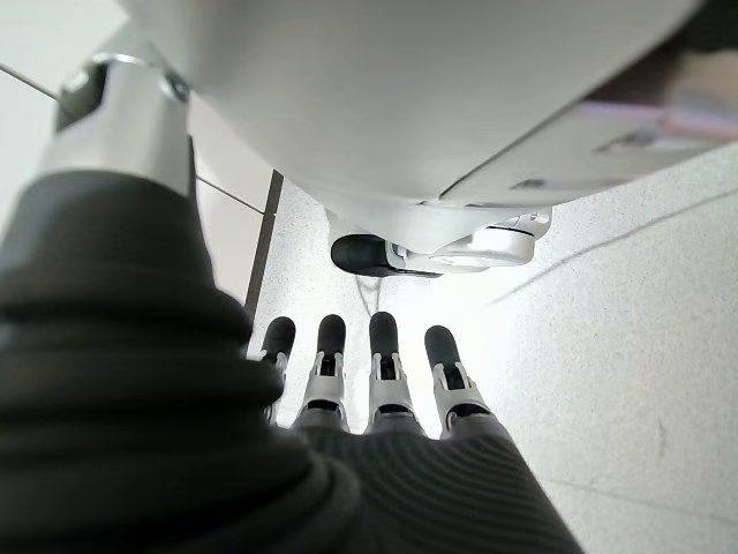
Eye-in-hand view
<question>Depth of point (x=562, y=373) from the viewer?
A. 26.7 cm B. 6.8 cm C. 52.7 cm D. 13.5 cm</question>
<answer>C</answer>
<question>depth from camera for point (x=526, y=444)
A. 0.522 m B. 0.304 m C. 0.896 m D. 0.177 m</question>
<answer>A</answer>
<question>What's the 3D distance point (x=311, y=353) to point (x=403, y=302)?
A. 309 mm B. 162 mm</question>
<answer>B</answer>
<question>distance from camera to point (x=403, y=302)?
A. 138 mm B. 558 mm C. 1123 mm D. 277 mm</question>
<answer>B</answer>
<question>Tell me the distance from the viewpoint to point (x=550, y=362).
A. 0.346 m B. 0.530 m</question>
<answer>B</answer>
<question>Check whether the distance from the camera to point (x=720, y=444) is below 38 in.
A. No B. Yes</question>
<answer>B</answer>
